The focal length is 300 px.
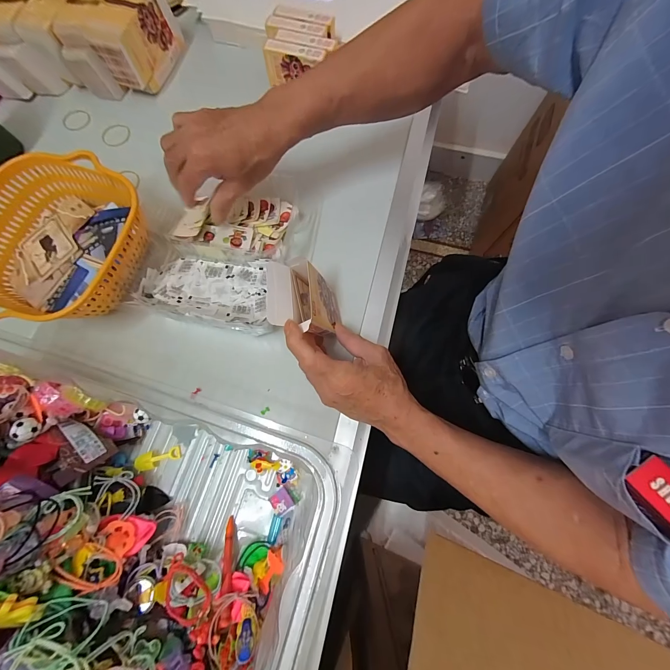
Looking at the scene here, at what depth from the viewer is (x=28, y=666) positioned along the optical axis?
0.733 ft

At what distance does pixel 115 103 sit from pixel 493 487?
0.781 m

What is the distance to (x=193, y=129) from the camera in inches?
11.64

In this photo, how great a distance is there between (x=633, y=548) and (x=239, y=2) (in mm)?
887

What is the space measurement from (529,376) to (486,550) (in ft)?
1.969

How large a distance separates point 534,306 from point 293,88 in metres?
0.310

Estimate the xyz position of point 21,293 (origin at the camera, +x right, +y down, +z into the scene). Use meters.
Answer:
(-0.388, -0.051, 0.366)

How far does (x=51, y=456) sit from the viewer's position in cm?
29.6

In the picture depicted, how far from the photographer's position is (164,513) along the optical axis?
0.326 m

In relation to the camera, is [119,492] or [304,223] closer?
[119,492]

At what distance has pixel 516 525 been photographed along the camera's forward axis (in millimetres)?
274

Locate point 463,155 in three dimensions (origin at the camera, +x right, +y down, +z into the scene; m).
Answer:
(0.527, -0.736, 1.217)

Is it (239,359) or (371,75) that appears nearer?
(371,75)

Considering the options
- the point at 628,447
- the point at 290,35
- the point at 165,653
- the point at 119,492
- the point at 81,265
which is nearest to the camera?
the point at 628,447

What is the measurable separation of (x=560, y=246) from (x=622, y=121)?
0.080 metres

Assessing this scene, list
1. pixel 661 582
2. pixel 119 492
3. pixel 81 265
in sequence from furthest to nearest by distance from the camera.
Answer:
pixel 81 265, pixel 119 492, pixel 661 582

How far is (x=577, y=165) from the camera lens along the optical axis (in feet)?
0.679

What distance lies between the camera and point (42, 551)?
0.257m

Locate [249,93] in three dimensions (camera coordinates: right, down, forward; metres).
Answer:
(-0.158, -0.445, 0.548)

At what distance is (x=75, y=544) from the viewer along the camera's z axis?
270mm

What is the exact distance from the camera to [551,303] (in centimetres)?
25.2

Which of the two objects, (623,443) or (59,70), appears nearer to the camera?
(623,443)

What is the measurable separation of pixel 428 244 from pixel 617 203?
1054 mm
